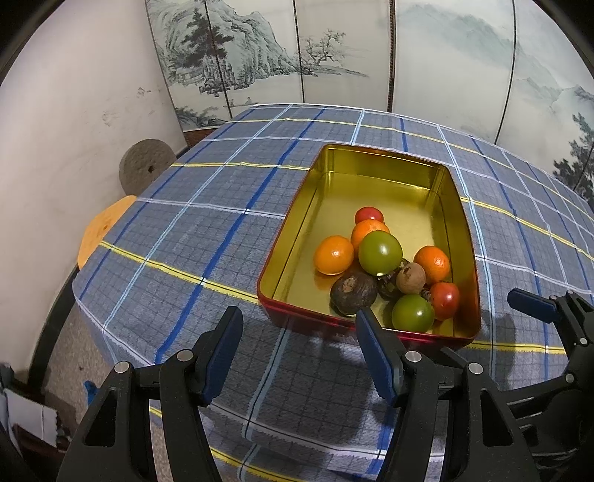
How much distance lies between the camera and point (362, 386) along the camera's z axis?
152 mm

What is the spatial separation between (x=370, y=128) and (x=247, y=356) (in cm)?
48.3

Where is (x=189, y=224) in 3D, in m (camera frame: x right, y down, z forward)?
(-0.147, -0.035, 0.285)

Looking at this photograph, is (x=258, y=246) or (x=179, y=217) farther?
(x=179, y=217)

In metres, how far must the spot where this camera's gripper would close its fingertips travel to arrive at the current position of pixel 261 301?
0.039

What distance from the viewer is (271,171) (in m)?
0.342

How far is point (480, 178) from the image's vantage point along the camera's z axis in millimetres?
306

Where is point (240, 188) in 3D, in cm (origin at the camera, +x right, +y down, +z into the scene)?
(-8.4, -9.2, 32.2)

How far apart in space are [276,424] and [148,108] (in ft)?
6.008

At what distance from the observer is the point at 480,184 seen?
0.297m

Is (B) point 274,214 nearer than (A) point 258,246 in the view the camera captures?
No

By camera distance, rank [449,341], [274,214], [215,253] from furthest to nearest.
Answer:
[274,214]
[215,253]
[449,341]

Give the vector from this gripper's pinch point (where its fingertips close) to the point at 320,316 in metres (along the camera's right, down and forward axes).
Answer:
(0.015, 0.009, 0.014)

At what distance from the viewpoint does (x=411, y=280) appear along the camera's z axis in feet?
0.525

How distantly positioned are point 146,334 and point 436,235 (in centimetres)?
34.5

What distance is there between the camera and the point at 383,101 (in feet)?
2.432

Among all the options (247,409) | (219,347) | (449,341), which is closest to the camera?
(219,347)

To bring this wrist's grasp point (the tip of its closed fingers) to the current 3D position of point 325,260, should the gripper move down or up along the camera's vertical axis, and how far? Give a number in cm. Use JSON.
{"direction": "up", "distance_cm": 2.6}

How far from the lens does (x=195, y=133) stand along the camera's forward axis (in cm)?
143.4

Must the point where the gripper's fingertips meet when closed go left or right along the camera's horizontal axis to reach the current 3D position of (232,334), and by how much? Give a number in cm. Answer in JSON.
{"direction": "left", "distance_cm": 2.9}

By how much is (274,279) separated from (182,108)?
1.705m

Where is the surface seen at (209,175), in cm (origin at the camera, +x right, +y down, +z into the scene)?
(-15.1, -12.8, 35.8)

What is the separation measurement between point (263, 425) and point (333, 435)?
0.179 ft

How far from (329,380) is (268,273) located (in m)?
0.100

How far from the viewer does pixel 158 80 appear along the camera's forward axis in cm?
107.4

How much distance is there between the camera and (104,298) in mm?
220

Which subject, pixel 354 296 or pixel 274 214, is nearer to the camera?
pixel 354 296
